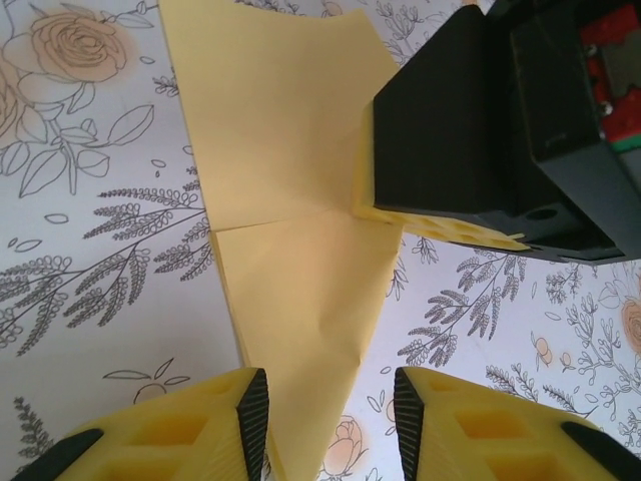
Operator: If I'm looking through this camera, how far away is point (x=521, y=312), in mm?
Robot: about 200 millimetres
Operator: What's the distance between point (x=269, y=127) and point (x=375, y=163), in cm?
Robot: about 6.1 centimetres
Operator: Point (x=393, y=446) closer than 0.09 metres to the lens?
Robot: no
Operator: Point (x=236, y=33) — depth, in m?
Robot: about 0.162 metres
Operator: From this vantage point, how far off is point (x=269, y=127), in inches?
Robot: about 6.2 inches
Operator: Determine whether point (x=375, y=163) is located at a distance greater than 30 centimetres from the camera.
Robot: no
